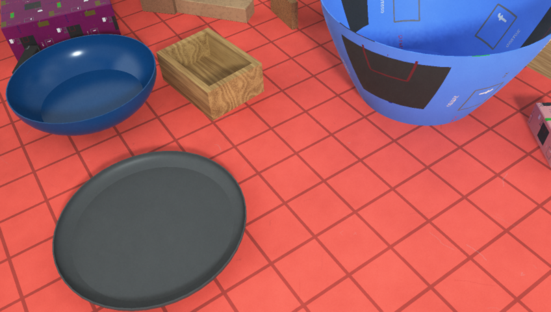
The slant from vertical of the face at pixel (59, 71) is 44 deg.
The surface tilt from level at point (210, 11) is 90 deg.
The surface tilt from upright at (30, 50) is 89 deg.
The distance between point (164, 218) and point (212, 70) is 0.218 metres.
